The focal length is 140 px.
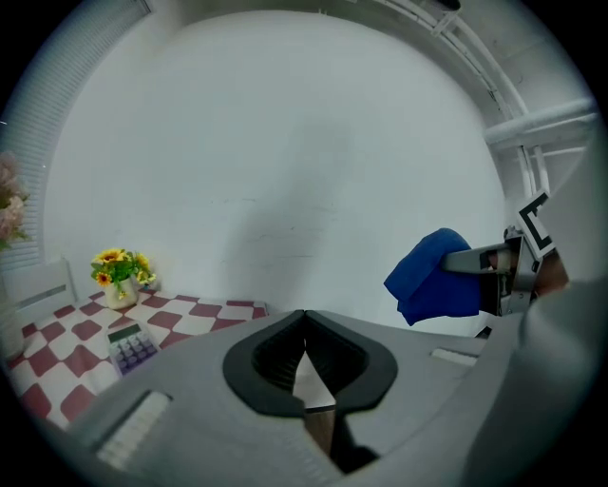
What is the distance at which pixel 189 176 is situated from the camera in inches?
13.87

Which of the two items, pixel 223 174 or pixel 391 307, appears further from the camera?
pixel 391 307

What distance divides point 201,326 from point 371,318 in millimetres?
533

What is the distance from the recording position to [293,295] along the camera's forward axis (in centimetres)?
42.1

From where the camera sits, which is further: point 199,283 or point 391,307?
point 391,307

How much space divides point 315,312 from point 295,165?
1.318 feet

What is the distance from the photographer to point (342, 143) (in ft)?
1.300

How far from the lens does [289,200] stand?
397 millimetres

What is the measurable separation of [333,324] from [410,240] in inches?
21.12

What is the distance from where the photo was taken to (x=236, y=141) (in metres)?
0.359

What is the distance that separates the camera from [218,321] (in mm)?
291

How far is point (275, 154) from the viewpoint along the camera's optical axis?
1.241 ft

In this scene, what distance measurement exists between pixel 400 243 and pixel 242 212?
530 mm

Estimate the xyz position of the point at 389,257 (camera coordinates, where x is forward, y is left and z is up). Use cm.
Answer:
(45.3, -29.8, -5.2)

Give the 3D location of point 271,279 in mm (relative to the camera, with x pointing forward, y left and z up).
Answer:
(410, 97, -109)

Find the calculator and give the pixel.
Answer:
[130,344]

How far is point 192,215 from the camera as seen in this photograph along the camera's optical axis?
366mm
